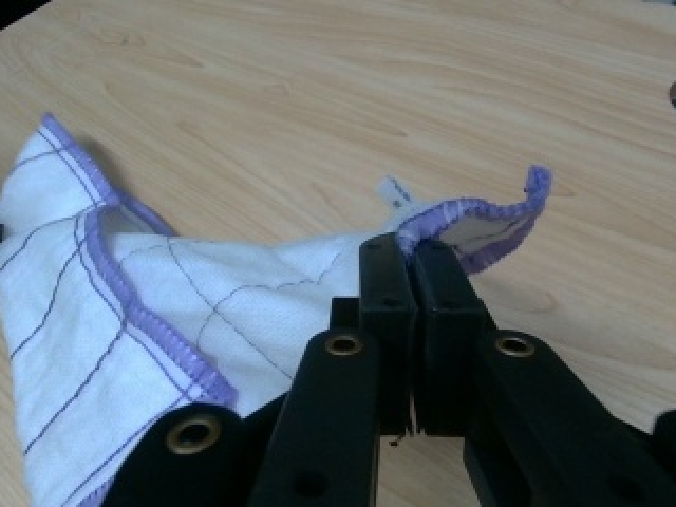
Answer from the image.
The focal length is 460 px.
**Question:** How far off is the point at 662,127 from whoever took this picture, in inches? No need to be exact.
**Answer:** The point at 662,127 sits about 9 in away.

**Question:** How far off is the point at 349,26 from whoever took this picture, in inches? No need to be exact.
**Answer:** The point at 349,26 sits about 14 in away.

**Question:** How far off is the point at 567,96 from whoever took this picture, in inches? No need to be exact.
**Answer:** The point at 567,96 sits about 11 in away.

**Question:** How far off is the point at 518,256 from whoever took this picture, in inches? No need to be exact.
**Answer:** The point at 518,256 sits about 8 in away.

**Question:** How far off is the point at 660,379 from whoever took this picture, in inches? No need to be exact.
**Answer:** The point at 660,379 sits about 7 in away.

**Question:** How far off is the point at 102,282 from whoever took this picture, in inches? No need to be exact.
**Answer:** The point at 102,282 sits about 9 in away.

